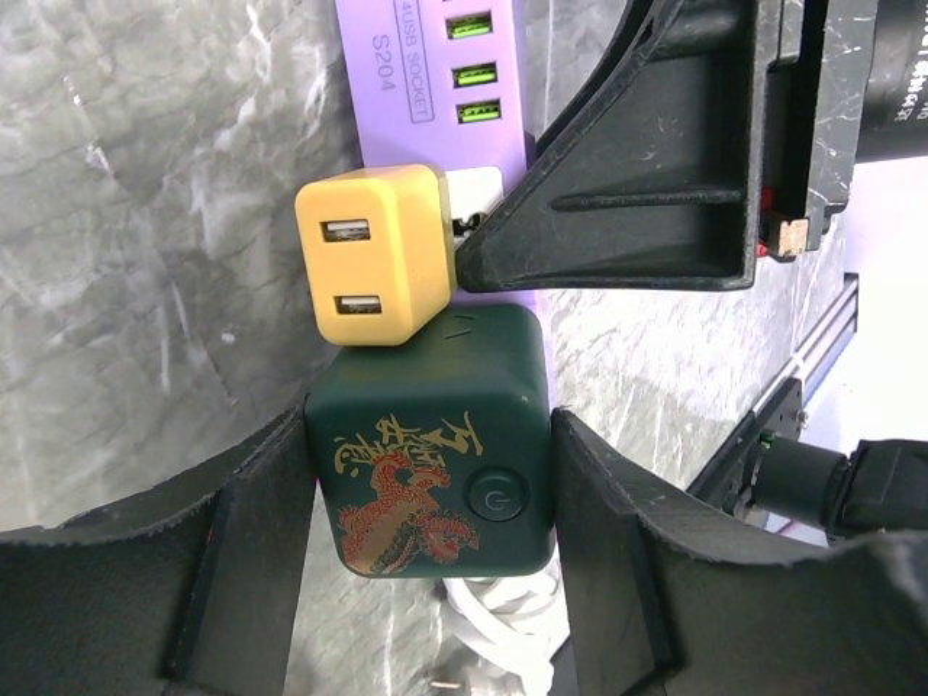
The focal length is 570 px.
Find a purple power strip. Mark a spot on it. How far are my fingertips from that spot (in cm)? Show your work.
Where the fingertips would meet: at (439, 419), depth ~ 14.9 cm
Purple power strip: at (400, 54), depth ~ 15.7 cm
Forward = object depth - fingertip depth = 15.7 - 14.9 = 0.8 cm
Right of the fingertips ~ -1.1 cm
Down from the fingertips ~ -10.1 cm
Straight-line distance = sqrt(forward**2 + right**2 + down**2) = sqrt(0.8**2 + (-1.1)**2 + (-10.1)**2) = 10.2 cm
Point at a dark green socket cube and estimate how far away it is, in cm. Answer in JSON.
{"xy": [429, 428], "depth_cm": 12.5}
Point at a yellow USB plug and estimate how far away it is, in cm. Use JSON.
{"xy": [374, 225], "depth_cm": 13.1}
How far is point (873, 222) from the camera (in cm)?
57.6
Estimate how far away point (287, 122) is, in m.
0.171
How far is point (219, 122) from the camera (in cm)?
15.8
